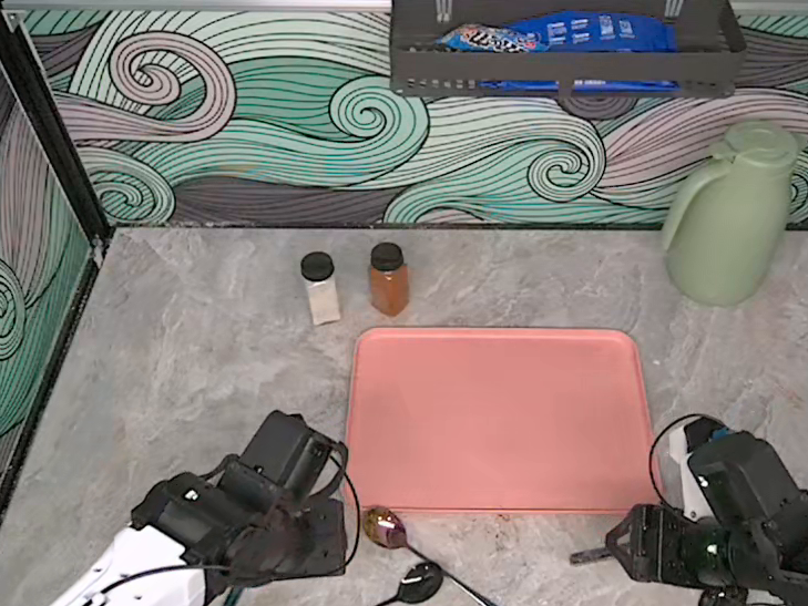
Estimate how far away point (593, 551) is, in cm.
90.8
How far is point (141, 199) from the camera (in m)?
1.240
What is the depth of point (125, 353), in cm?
108.8
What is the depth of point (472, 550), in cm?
91.4
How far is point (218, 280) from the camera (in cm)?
117.2
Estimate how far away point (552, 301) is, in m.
1.148
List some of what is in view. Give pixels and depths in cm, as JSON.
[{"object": "orange spice jar", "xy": [389, 274], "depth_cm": 106.9}, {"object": "white spice jar", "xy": [317, 266], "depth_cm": 105.9}]
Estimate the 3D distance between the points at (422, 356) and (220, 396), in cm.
26.9
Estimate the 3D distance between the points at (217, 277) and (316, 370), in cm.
22.8
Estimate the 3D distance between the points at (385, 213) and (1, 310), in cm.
54.4
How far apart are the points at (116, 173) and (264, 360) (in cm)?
38.3
